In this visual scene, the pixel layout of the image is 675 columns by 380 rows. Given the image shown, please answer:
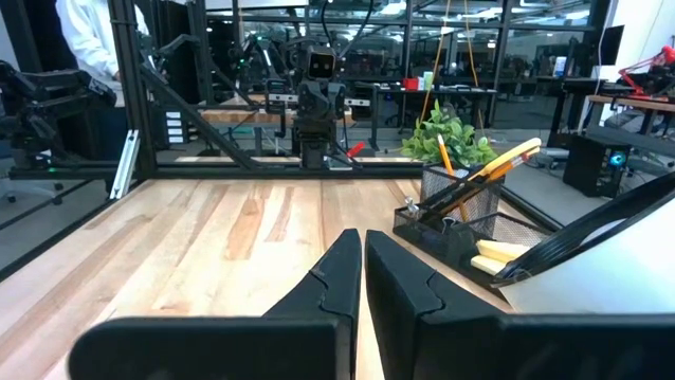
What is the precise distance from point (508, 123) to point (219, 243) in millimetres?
5109

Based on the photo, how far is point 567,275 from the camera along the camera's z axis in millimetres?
158

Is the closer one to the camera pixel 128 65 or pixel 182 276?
pixel 182 276

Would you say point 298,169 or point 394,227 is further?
point 298,169

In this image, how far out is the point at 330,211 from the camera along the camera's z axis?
23.78 inches

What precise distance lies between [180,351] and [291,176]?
28.98 inches

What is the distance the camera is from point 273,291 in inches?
15.33

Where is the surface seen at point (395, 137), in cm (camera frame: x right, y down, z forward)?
(81.0, -74.6, 486.2)

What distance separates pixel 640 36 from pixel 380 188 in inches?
157.54

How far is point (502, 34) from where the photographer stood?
4.432 m

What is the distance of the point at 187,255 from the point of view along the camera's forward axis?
456 millimetres

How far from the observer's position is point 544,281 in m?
0.165

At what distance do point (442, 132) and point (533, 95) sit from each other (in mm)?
4675

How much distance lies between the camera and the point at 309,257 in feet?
1.511

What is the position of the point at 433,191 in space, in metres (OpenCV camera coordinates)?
(0.142, 0.001, 0.515)

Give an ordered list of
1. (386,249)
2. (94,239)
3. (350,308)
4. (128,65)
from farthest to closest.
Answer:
(128,65) → (94,239) → (386,249) → (350,308)

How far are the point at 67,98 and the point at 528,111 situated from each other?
5.205 meters

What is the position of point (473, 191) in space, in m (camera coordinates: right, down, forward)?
(0.185, 0.001, 0.469)

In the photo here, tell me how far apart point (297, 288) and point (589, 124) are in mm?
4082

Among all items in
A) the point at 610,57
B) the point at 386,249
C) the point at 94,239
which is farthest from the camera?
the point at 610,57

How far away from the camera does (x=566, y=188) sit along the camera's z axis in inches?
126.52

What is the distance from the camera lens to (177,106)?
693mm

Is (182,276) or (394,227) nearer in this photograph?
(182,276)
